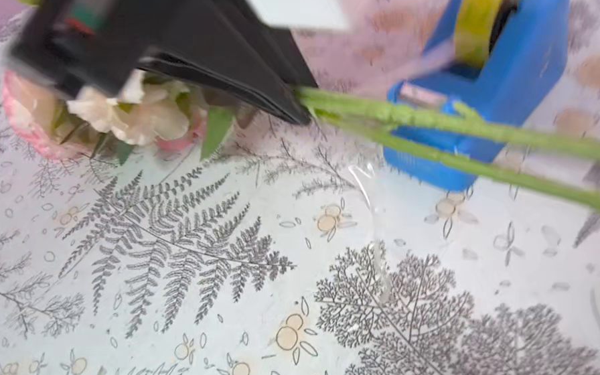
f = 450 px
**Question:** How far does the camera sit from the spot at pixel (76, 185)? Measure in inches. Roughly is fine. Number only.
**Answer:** 13

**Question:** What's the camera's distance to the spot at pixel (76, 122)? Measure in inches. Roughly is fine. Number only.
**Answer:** 12

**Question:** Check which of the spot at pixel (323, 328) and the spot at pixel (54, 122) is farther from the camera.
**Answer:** spot at pixel (54, 122)

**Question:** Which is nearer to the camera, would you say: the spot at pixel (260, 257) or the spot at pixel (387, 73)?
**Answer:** spot at pixel (260, 257)

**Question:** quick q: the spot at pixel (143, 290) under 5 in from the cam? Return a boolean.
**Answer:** False

